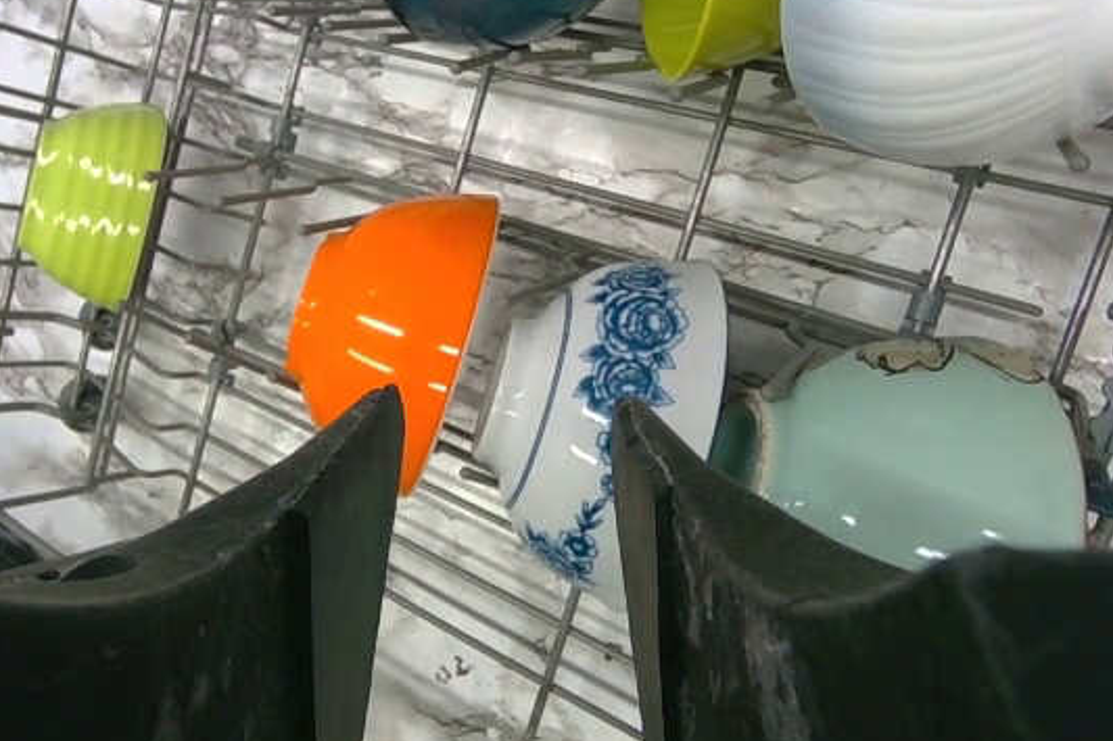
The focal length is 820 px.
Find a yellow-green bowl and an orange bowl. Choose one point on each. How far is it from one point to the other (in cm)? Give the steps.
Yellow-green bowl: at (90, 193), depth ≈ 36.4 cm
Orange bowl: at (387, 312), depth ≈ 26.5 cm
Difference in the image plane ≈ 16.0 cm
Depth difference = 36.4 − 26.5 = 9.9 cm
Total distance = √(difference in the image plane² + depth difference²) = √(16.0² + 9.9²) = 18.8 cm
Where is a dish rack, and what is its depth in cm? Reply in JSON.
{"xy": [274, 57], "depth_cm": 46.3}
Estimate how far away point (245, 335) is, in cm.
44.8
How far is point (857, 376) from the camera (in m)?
0.218
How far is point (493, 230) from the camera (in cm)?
27.5
